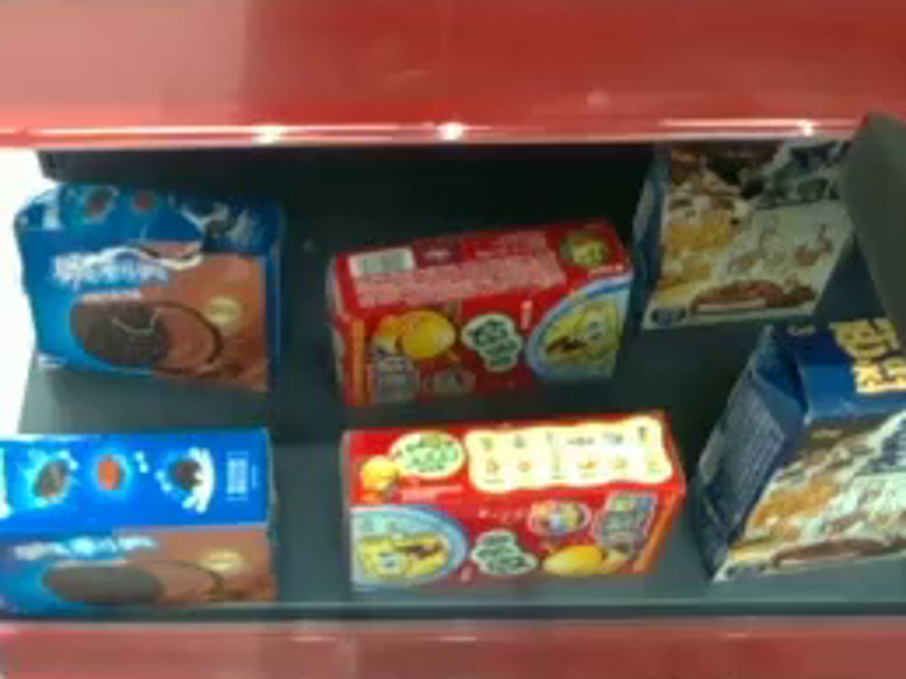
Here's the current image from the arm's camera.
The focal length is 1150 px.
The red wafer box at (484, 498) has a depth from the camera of 45.7 cm.
